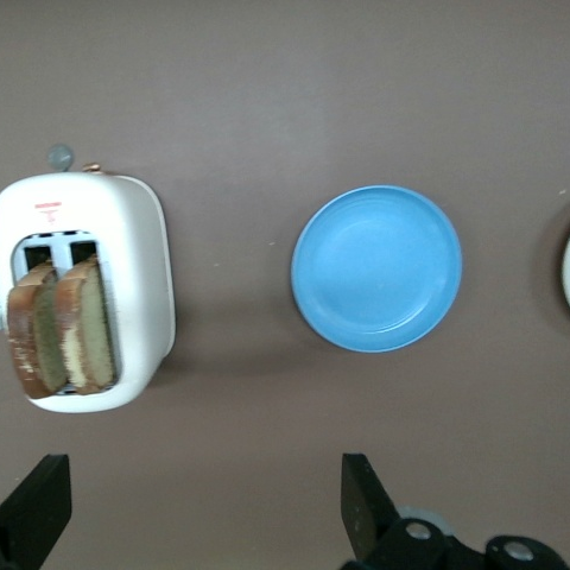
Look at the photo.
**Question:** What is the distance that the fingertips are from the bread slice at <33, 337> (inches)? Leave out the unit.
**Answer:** 9.7

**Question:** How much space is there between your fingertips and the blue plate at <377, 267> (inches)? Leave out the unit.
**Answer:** 17.4

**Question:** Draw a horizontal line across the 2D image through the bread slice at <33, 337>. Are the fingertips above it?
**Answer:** no

